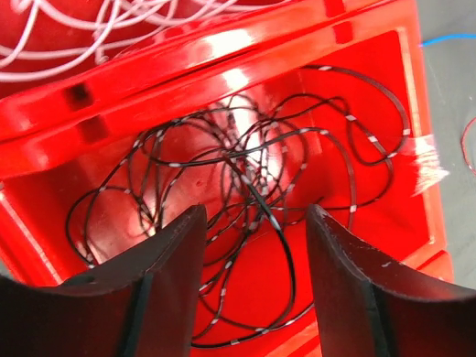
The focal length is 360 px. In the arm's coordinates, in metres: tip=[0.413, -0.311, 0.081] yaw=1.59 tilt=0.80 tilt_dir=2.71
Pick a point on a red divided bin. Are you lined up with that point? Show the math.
Red divided bin: at (18, 186)
Going straight down, the gripper lands at: (214, 187)
Offset right in the image ≈ -0.087 m
Offset up in the image ≈ 0.016 m
Image right, in the arm's axes = (cos(yaw), sin(yaw)) = (cos(1.59), sin(1.59)) = (-0.019, 1.000)
Image up, in the arm's axes = (-sin(yaw), cos(yaw)) = (-1.000, -0.019)
Move = offset right × image right + offset up × image up = -0.087 × (-0.019, 1.000) + 0.016 × (-1.000, -0.019) = (-0.014, -0.087) m
New position = tip + move = (0.413, -0.311) + (-0.014, -0.087) = (0.399, -0.398) m
Distance to move = √((-0.014)² + (-0.087)²) = 0.088 m
Lined up (within 0.02 m)? 0.088 ≥ 0.02, so no
